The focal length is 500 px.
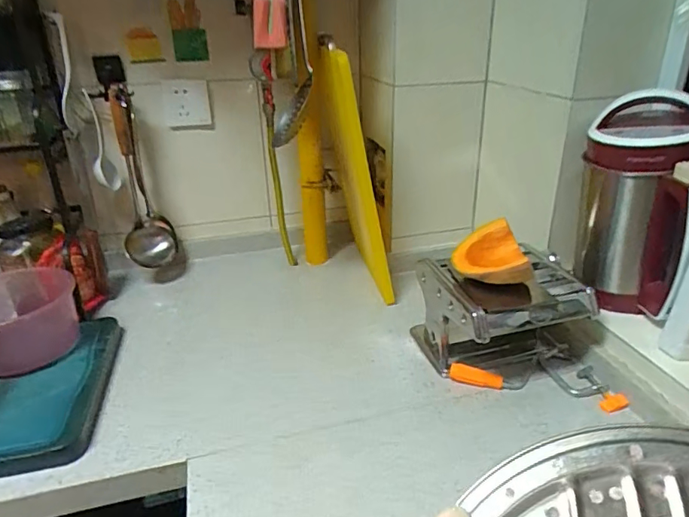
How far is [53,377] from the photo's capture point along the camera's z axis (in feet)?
2.493

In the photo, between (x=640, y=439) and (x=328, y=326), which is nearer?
(x=640, y=439)

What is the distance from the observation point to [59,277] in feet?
2.885

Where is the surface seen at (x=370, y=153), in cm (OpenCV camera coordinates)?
(6.5, -25.6, 122.1)

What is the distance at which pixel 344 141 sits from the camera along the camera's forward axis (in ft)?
3.615

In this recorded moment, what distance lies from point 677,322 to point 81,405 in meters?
0.812

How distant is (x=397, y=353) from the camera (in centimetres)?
82.8

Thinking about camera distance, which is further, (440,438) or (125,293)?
(125,293)

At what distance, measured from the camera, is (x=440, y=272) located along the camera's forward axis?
77.0 centimetres

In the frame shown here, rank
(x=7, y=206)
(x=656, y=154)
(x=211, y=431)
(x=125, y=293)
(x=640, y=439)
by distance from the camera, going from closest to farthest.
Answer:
(x=640, y=439), (x=656, y=154), (x=211, y=431), (x=7, y=206), (x=125, y=293)

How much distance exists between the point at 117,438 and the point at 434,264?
519 mm

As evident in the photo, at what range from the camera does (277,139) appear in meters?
0.834

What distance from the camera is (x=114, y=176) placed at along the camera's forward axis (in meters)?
1.068

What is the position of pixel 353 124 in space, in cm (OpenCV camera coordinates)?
(1.8, -26.8, 100.8)

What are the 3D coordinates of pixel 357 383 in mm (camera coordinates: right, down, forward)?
(20, 191, 765)

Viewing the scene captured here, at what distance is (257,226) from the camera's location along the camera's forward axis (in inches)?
48.03

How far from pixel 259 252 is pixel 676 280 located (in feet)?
2.809

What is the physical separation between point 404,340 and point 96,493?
0.494 metres

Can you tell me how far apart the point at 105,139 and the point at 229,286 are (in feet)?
1.328

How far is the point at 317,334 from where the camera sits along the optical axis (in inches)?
35.57

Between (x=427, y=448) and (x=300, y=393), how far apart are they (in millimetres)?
212

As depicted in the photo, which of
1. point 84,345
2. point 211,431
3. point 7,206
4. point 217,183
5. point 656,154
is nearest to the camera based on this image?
point 656,154
